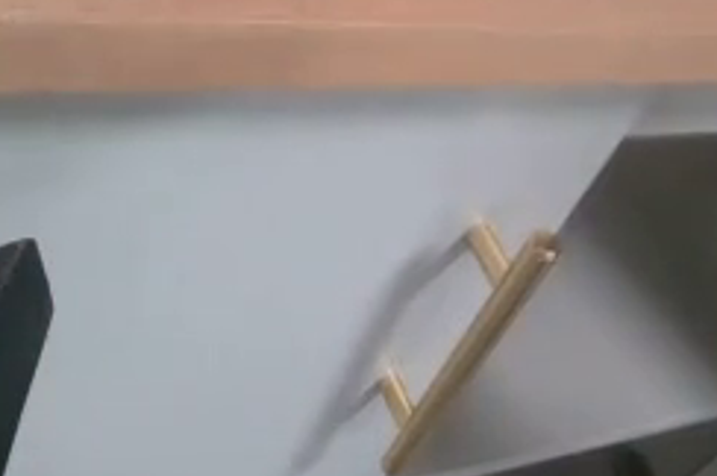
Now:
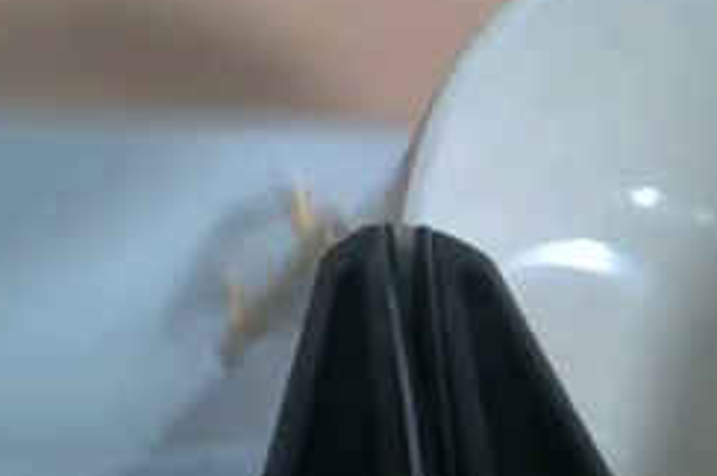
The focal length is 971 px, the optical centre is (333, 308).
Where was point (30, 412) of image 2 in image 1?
out of view
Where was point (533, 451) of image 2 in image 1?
on the gripper
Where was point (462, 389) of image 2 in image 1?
on the gripper
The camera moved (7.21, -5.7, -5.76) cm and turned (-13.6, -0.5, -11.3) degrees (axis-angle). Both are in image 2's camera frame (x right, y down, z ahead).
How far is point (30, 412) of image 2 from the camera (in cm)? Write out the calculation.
In image 1: out of view, so can't triangulate
Estimated depth ≈ 56.6 cm
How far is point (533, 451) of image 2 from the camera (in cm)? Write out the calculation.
In image 1: it moves with the camera, so can't triangulate
Estimated depth ≈ 8.5 cm
